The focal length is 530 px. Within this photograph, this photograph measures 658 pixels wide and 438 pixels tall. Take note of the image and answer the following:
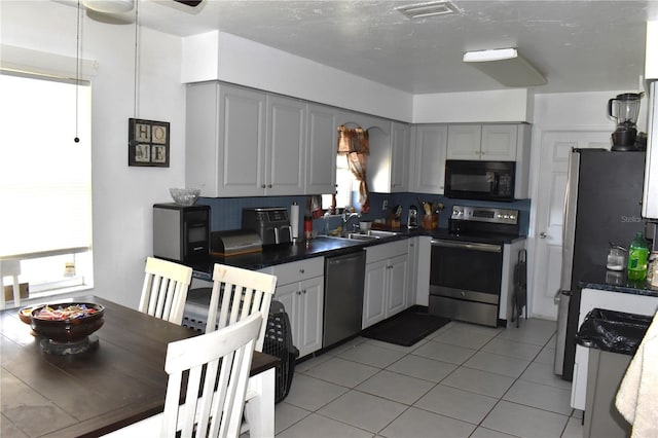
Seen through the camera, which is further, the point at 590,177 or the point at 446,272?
the point at 446,272

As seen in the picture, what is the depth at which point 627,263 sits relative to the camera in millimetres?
3766

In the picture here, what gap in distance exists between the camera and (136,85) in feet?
11.5

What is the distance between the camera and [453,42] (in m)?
3.63

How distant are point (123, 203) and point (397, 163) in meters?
3.19

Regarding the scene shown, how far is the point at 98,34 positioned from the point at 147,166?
0.86 meters

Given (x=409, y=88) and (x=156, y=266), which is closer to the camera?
(x=156, y=266)

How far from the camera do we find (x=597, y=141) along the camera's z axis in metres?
5.50

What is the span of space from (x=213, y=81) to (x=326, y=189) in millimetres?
1505

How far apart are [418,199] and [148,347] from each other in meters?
4.66

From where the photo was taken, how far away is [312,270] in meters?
4.12

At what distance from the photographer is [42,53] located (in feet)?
9.75

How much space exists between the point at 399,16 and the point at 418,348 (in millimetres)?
2838

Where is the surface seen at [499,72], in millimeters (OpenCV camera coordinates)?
(1349, -1162, 4223)

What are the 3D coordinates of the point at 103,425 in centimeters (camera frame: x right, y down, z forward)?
(-65, 59, 153)

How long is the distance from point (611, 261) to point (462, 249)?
1.79 m

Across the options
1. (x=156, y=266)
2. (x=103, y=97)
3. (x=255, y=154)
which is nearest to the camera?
(x=156, y=266)

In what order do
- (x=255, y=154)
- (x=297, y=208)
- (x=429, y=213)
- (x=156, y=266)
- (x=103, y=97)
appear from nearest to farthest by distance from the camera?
(x=156, y=266) < (x=103, y=97) < (x=255, y=154) < (x=297, y=208) < (x=429, y=213)

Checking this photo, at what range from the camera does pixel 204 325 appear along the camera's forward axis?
3.32 m

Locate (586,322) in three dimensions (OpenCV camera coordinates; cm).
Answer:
(143, 57, 296)

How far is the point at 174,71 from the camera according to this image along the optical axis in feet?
12.3

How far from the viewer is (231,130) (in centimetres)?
375

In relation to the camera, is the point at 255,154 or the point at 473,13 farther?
the point at 255,154
